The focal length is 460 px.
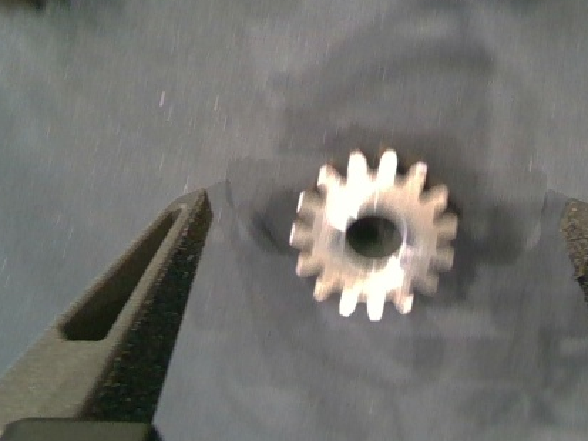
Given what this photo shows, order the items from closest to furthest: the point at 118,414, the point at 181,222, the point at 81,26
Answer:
the point at 118,414 → the point at 181,222 → the point at 81,26

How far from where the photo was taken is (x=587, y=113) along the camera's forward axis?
0.407ft

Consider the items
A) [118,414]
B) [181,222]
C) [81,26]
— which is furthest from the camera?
[81,26]

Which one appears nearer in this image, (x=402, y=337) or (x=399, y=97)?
(x=399, y=97)

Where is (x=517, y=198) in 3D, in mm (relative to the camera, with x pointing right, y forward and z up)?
(68, 133, 7)

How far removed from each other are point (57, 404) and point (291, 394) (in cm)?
10.1

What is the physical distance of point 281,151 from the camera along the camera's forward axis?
0.14 m

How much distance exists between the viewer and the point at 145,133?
0.14 meters

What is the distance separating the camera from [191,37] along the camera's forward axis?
0.436ft

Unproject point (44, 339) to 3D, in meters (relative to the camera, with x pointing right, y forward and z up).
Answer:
(-0.041, 0.082, -0.020)

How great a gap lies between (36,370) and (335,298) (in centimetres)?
9.0

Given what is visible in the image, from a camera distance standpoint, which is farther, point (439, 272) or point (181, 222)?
point (439, 272)

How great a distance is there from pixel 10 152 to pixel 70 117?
2.2cm

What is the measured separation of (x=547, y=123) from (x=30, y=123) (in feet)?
0.50

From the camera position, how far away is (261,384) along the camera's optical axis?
0.525 ft

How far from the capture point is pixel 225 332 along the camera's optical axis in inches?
6.14

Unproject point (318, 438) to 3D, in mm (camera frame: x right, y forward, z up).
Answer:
(9, 163, -78)

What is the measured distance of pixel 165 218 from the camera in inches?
4.60

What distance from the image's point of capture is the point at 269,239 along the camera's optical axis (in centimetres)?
14.6

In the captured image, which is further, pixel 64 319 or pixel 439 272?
pixel 439 272

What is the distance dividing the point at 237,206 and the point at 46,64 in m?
0.07

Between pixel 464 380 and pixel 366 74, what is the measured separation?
0.346 feet

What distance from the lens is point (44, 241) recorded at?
15.4cm
